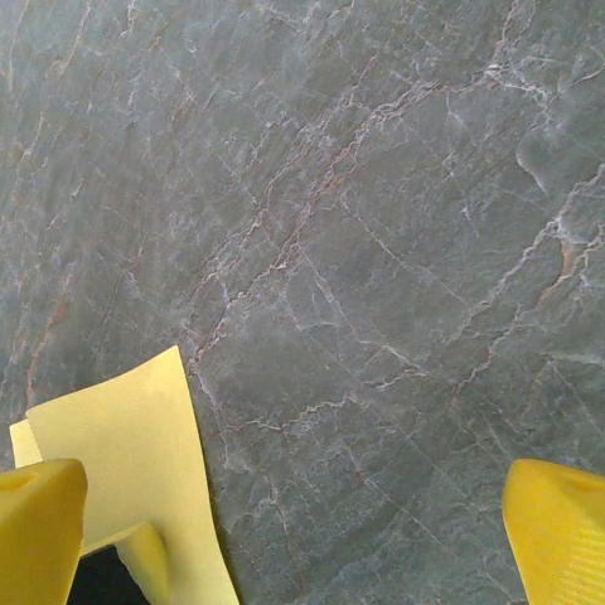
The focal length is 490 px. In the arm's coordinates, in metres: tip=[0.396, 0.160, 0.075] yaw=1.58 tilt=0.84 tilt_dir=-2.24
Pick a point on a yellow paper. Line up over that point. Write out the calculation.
Yellow paper: at (129, 427)
Going straight down, the gripper lands at: (431, 429)
Error right in the image: about -0.144 m
Error up in the image: about -0.020 m
Image right, in the arm's axes = (cos(yaw), sin(yaw)) = (cos(1.58), sin(1.58)) = (-0.009, 1.000)
Image up, in the arm's axes = (-sin(yaw), cos(yaw)) = (-1.000, -0.009)
Move = error right * image right + error up * image up = -0.144 * (-0.009, 1.000) + (-0.020) * (-1.000, -0.009) = (0.021, -0.144) m
New position = tip + move = (0.396, 0.160) + (0.021, -0.144) = (0.417, 0.016) m
Distance to move = sqrt(0.021^2 + (-0.144)^2) = 0.146 m
Lined up before moving (within 0.02 m)? 0.146 >= 0.02, so no
